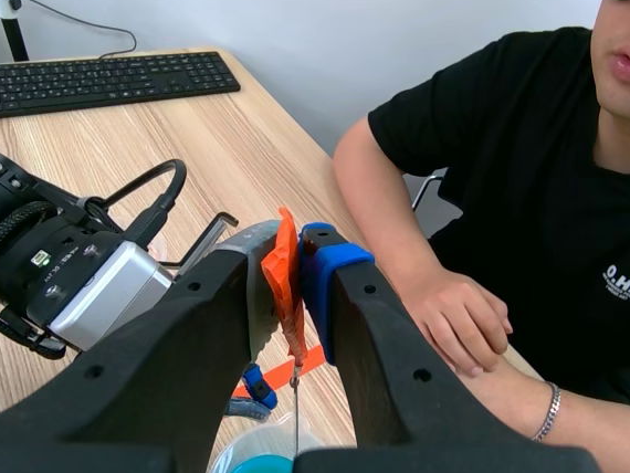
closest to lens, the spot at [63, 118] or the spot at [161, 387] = The spot at [161, 387]
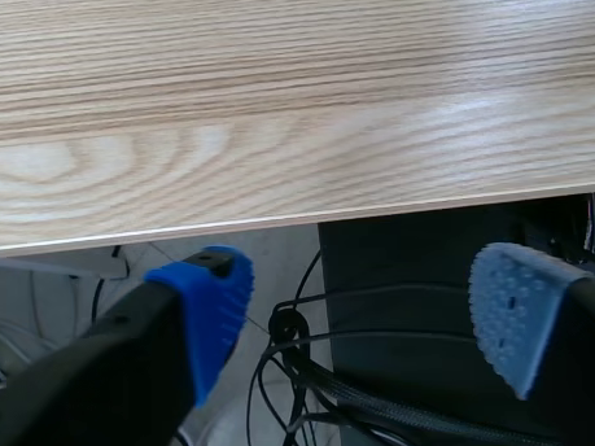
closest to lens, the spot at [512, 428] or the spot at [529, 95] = The spot at [529, 95]
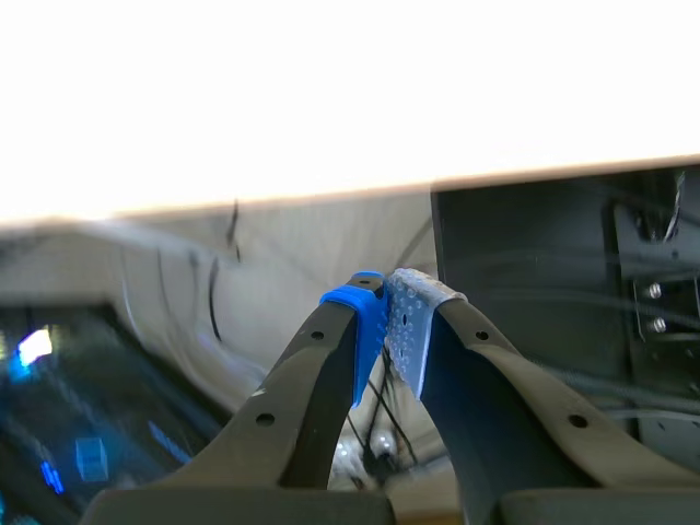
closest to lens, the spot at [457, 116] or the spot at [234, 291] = The spot at [457, 116]
